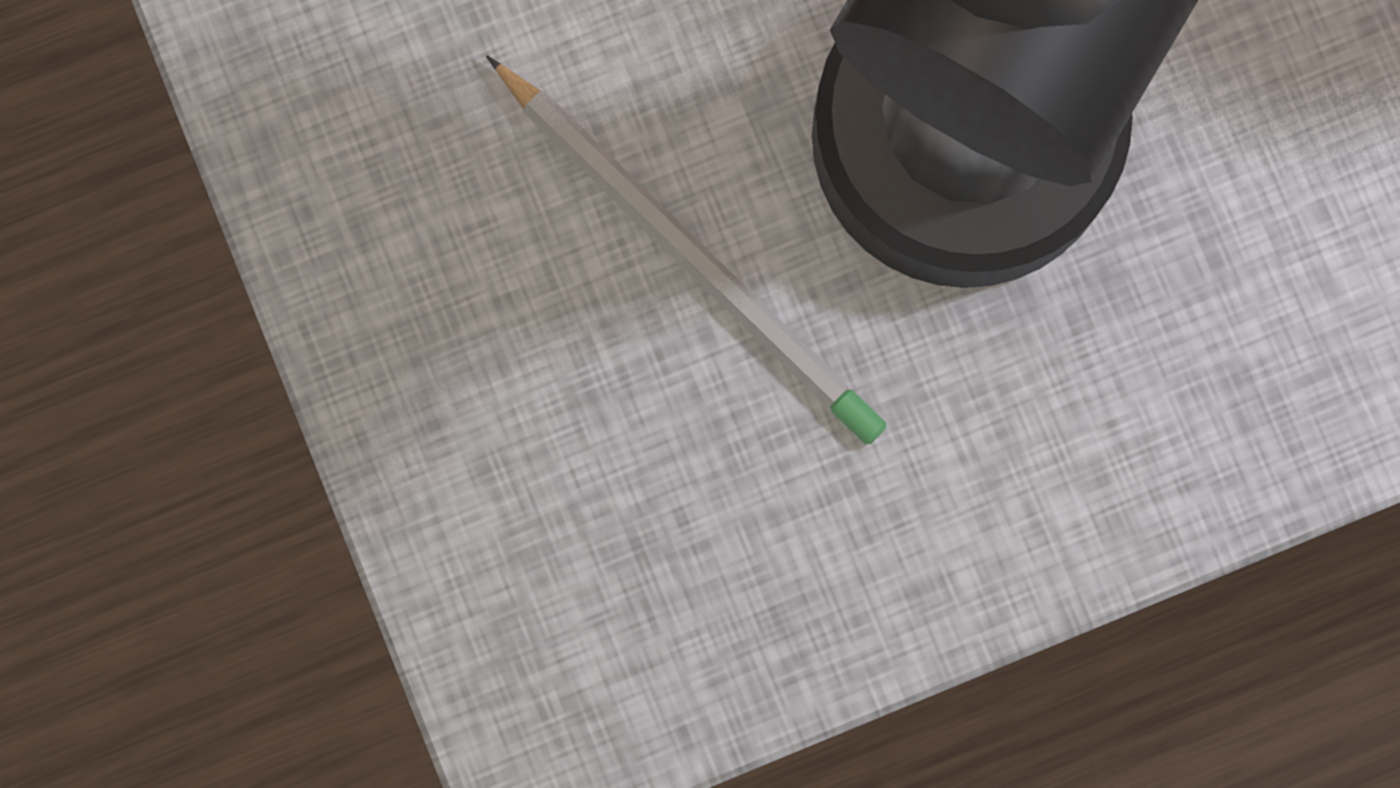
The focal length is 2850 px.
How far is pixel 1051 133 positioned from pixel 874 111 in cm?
16.6

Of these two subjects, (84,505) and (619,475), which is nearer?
(619,475)

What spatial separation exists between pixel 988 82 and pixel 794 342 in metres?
0.20

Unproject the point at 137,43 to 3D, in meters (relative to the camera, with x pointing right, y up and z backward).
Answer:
(-0.297, 0.185, -1.507)

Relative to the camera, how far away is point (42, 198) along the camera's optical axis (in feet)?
4.91

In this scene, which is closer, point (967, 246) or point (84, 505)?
point (967, 246)

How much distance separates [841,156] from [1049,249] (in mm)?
58

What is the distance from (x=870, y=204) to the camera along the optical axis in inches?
28.60

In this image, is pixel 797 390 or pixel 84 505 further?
pixel 84 505

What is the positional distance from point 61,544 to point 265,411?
125 mm

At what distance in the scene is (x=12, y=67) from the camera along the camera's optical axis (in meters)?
1.51

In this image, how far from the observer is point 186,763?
57.66 inches

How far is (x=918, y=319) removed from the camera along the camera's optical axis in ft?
2.49

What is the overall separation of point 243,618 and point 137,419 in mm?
118

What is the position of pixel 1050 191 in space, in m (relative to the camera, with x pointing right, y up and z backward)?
(0.089, 0.052, -0.727)

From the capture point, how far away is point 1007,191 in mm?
717

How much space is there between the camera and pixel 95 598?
1.47 m

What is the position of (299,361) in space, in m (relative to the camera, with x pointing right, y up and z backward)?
(-0.106, 0.009, -0.757)

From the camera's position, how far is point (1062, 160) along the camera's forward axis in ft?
1.91

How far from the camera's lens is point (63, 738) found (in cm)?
146.6

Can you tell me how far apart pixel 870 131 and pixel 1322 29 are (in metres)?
0.13
